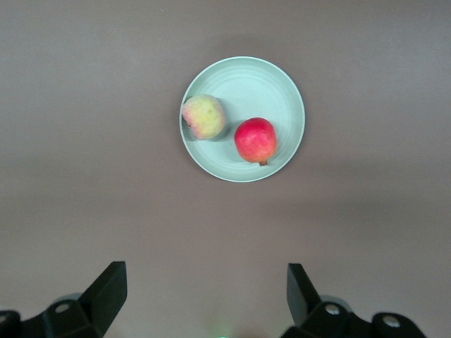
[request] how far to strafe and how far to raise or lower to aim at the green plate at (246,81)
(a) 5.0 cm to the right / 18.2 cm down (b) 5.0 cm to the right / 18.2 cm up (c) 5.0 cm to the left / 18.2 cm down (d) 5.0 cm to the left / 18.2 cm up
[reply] b
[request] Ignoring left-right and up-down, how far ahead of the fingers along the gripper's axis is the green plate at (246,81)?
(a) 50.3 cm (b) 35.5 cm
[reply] b
